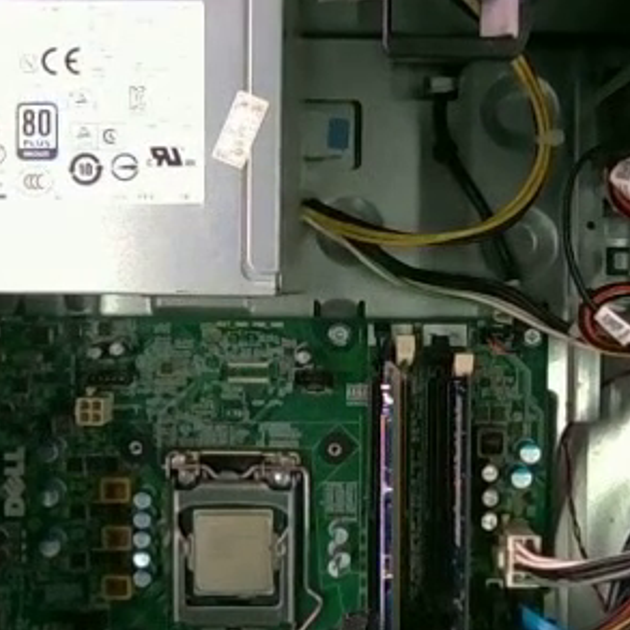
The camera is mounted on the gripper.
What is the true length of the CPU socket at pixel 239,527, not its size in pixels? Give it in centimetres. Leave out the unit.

6.6

